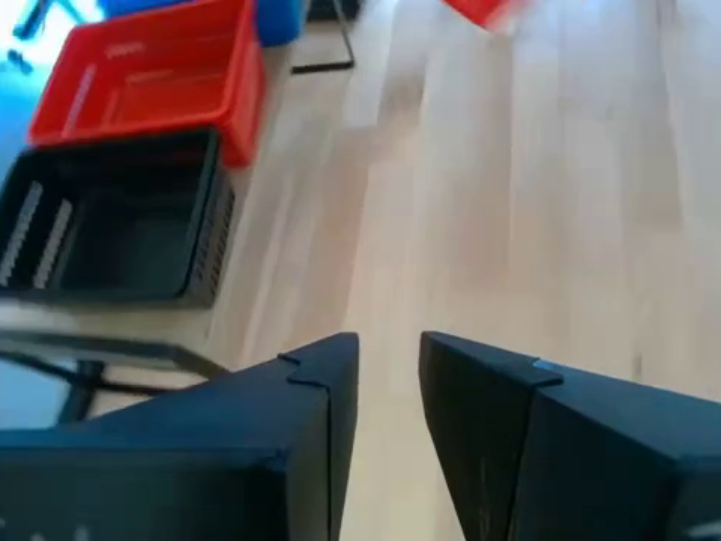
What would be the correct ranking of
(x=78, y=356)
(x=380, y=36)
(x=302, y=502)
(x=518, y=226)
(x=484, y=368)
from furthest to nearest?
(x=380, y=36) → (x=518, y=226) → (x=78, y=356) → (x=484, y=368) → (x=302, y=502)

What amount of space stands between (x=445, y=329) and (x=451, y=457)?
1.150ft

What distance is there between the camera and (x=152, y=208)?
349 millimetres

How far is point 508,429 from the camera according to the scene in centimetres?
6.4

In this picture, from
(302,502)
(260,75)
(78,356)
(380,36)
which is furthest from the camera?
(380,36)

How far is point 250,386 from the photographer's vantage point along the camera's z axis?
0.211 ft

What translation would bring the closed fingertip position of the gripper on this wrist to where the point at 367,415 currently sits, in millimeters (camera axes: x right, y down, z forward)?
(-1, 102, 300)

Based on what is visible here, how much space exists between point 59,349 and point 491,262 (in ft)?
1.148

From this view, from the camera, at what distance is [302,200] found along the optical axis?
53.3 cm

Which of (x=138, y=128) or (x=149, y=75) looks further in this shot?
(x=149, y=75)

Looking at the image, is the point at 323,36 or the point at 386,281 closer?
the point at 386,281

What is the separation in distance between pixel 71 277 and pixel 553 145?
449 mm

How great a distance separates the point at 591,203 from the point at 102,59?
445 mm

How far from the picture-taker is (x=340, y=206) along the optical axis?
517 mm

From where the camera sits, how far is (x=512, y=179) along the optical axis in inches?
19.20

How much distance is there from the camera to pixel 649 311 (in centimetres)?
40.5

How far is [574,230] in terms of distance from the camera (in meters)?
0.450

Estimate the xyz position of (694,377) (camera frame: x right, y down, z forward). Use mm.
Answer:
(256, 82, 376)

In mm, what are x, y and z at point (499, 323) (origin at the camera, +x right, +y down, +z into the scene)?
(120, 46, 423)

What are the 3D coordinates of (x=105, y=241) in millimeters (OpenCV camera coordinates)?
(-184, -21, 344)

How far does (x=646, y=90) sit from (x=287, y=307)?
42.8 centimetres

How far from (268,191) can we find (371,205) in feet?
0.411

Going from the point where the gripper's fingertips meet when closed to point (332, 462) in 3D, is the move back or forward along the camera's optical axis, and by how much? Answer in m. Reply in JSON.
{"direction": "back", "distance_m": 0.052}

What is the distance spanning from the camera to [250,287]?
1.625ft

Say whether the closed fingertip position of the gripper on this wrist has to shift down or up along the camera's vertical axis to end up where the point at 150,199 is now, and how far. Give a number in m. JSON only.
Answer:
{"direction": "up", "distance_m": 0.072}

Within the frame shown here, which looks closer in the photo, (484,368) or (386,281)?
(484,368)

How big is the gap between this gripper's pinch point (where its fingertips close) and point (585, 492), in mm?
65
